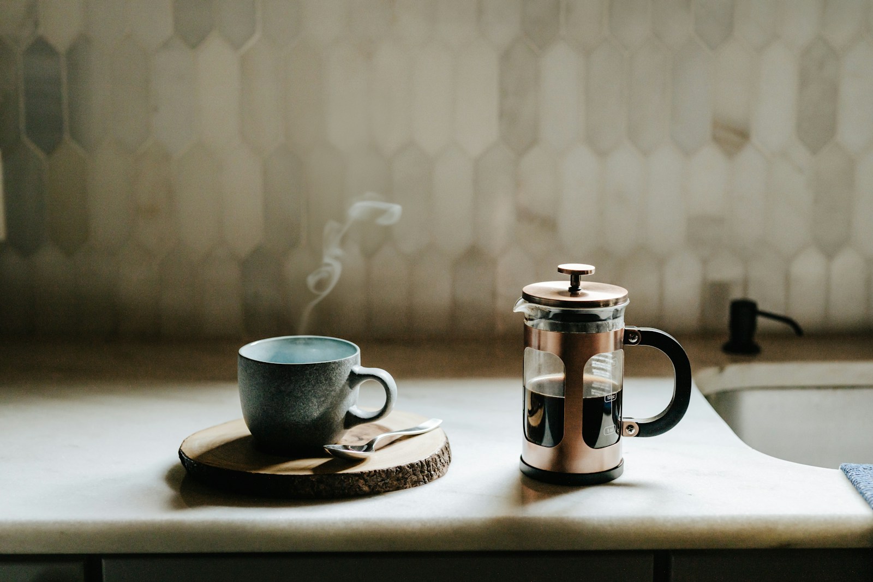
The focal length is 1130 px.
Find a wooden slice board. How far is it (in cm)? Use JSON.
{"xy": [315, 473], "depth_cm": 92.4}
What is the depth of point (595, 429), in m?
0.945
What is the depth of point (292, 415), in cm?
94.5
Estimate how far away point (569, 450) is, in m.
0.946
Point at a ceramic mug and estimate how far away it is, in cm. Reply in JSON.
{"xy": [305, 391], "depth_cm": 93.8}
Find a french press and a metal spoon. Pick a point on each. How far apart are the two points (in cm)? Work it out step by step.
French press: pixel (585, 379), depth ≈ 96.2 cm
Metal spoon: pixel (376, 439), depth ≈ 97.5 cm
Gap in the image plane ≈ 18.6 cm
Depth gap = 97.5 - 96.2 = 1.3 cm
Total distance = sqrt(gap in the image plane^2 + depth gap^2) = sqrt(18.6^2 + 1.3^2) = 18.6 cm
